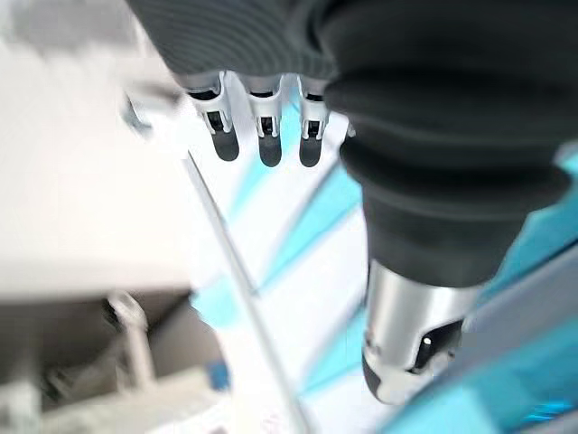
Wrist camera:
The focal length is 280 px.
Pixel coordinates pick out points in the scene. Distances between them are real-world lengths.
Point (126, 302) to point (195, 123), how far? 106.8 centimetres
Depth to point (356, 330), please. 23.8 centimetres
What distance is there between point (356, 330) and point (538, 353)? 11.6 centimetres
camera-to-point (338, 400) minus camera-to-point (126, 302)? -101.0 centimetres
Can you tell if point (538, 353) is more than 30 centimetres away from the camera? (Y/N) N
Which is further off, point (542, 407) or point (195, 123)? point (195, 123)
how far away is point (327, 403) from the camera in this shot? 25.1 centimetres
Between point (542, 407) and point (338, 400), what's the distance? 14.0 centimetres
